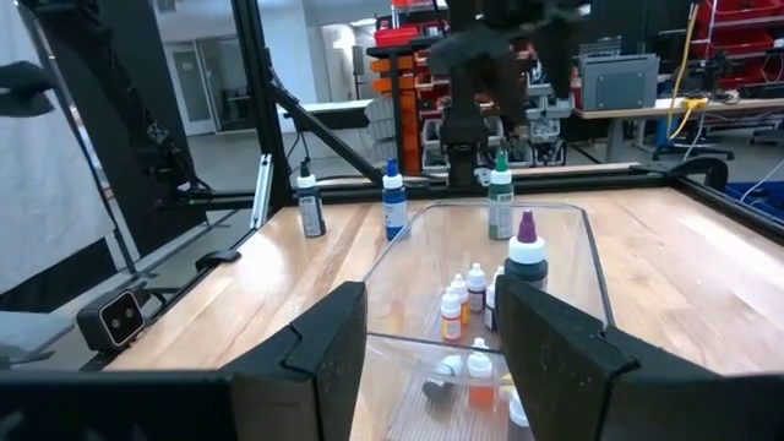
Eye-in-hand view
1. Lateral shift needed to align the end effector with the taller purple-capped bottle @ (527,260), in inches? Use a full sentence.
Laterally, the taller purple-capped bottle @ (527,260) lies away from the gripper tips by 4.0 in to the right.
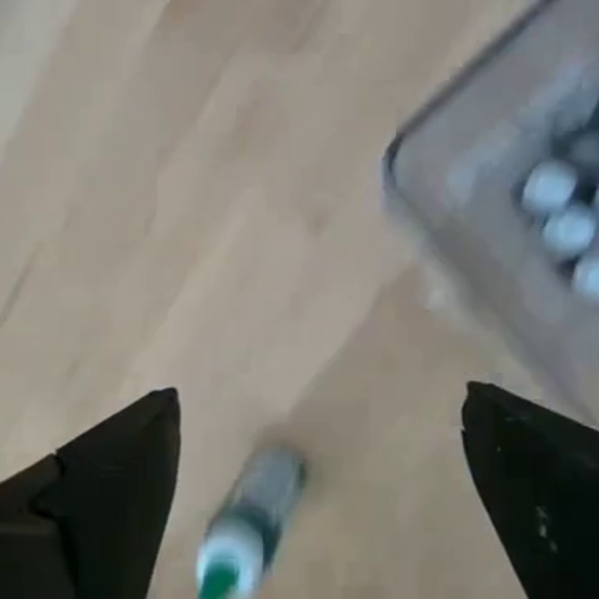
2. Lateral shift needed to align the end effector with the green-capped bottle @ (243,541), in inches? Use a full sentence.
Laterally, the green-capped bottle @ (243,541) lies away from the gripper tips by 0.8 in to the left.
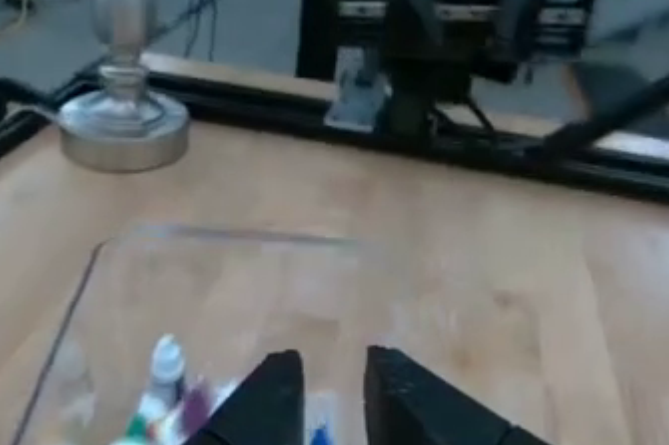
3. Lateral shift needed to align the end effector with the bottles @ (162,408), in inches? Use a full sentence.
Laterally, the bottles @ (162,408) lies away from the gripper tips by 2.8 in to the left.
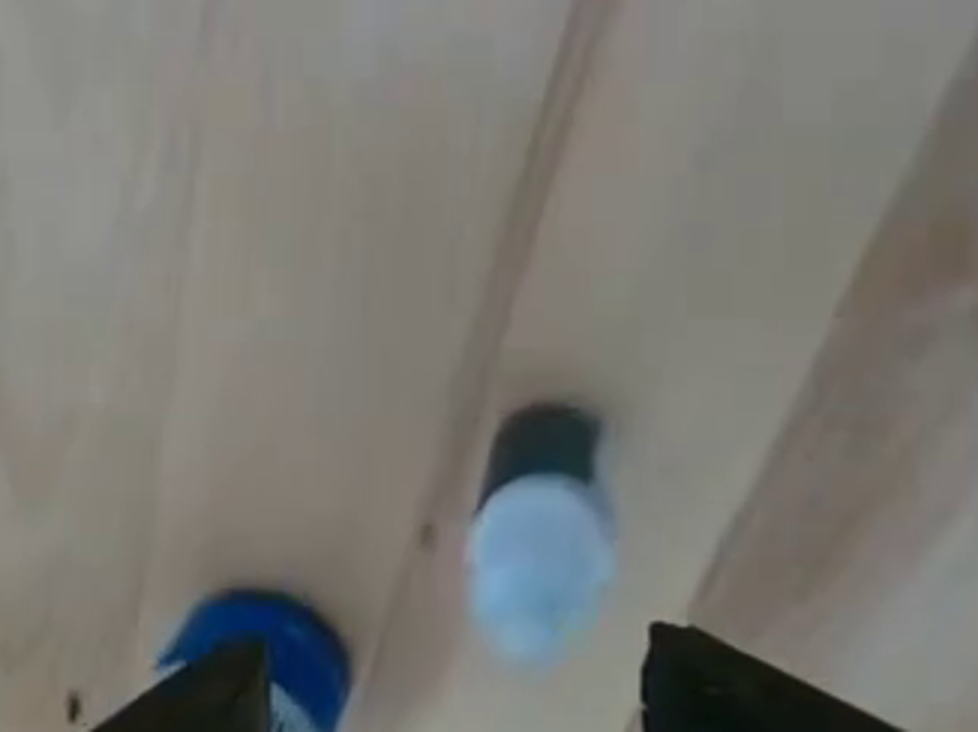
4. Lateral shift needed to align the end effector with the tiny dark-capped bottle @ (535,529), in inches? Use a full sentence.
Laterally, the tiny dark-capped bottle @ (535,529) lies away from the gripper tips by 0.6 in to the right.
